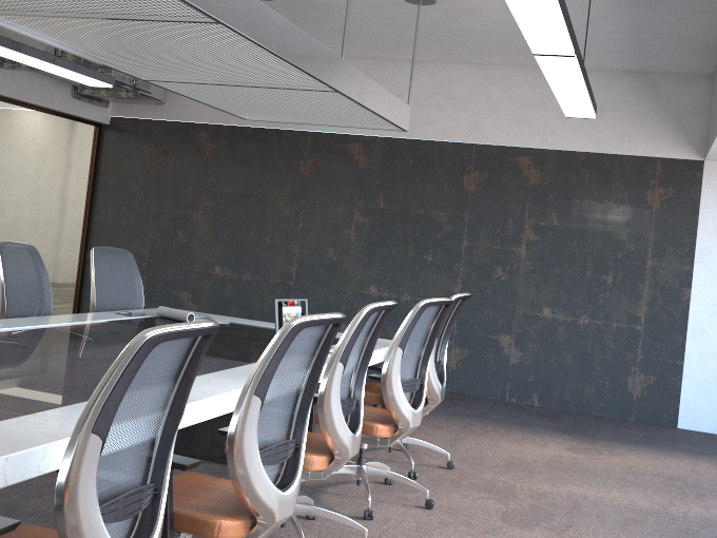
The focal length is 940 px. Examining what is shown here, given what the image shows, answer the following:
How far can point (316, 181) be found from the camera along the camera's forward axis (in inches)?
394

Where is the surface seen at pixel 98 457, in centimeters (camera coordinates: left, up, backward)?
(63, -46, -229)

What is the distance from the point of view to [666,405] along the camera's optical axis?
8965 millimetres

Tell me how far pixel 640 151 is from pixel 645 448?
2944 mm

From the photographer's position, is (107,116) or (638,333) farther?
(107,116)

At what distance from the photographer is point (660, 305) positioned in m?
8.98

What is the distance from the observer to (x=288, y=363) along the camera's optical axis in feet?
10.7

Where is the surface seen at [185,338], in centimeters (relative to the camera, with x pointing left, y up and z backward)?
(44, -17, -237)

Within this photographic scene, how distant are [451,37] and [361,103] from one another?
2786 mm

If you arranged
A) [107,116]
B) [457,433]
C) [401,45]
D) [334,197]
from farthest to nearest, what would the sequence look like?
[107,116]
[334,197]
[401,45]
[457,433]

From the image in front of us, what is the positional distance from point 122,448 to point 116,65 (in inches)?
144

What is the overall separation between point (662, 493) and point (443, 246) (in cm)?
394

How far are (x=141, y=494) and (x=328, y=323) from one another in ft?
2.88

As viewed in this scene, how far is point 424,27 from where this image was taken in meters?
8.15

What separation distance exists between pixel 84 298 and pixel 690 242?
664 cm

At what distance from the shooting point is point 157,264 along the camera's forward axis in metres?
10.6

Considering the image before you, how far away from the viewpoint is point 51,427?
9.39 ft

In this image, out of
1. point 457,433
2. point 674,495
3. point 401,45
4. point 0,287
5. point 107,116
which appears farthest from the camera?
point 107,116

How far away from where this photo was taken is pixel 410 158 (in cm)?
971

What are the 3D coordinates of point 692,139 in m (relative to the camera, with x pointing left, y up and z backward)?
(-3.18, 1.23, -8.89)

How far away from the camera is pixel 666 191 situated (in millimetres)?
8964

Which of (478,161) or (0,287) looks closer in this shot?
(0,287)

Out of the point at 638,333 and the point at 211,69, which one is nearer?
the point at 211,69
